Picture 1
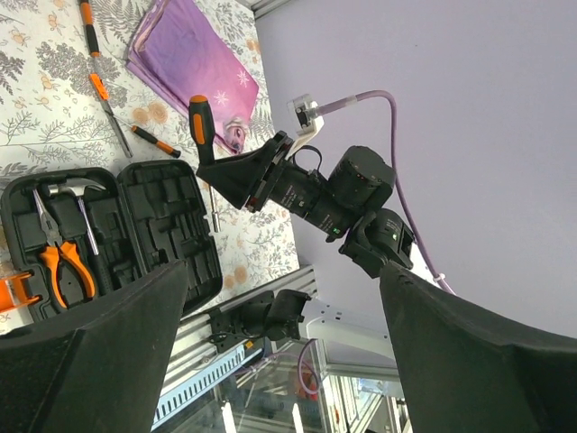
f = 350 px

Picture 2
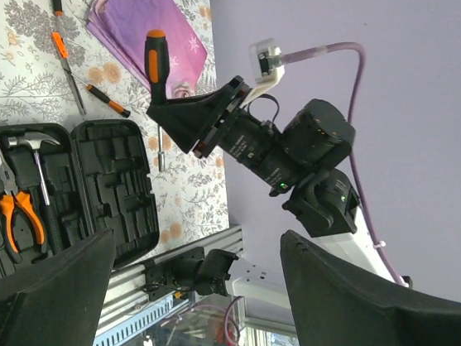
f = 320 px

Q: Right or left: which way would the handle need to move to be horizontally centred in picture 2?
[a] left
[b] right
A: b
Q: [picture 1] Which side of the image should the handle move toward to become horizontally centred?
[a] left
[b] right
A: b
